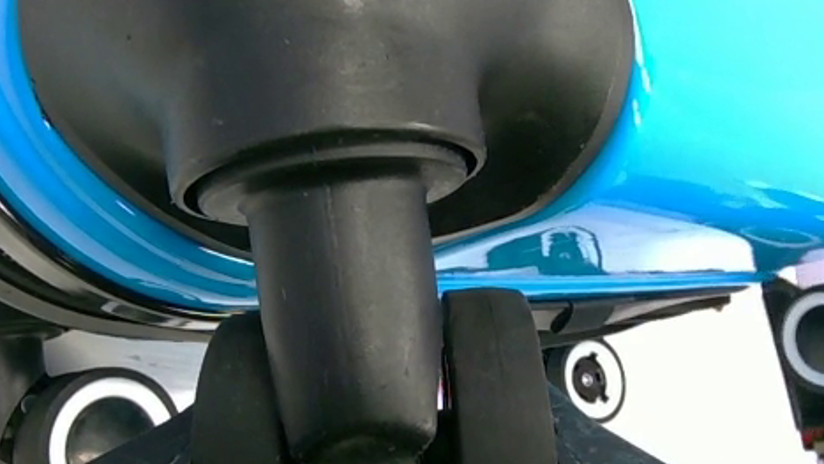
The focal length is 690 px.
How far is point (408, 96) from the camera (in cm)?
7.7
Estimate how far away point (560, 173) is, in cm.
11.4
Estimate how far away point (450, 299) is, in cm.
10.3
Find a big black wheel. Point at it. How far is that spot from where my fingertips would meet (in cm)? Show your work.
Where the fingertips would meet: pixel (394, 371), depth ≈ 14.9 cm
Big black wheel: pixel (496, 390), depth ≈ 9.4 cm
Ahead = object depth - fingertip depth = 9.4 - 14.9 = -5.5 cm
Right of the fingertips ≈ 1.6 cm
Down from the fingertips ≈ -0.3 cm
Straight-line distance = sqrt(ahead^2 + right^2 + down^2) = sqrt((-5.5)^2 + 1.6^2 + (-0.3)^2) = 5.7 cm
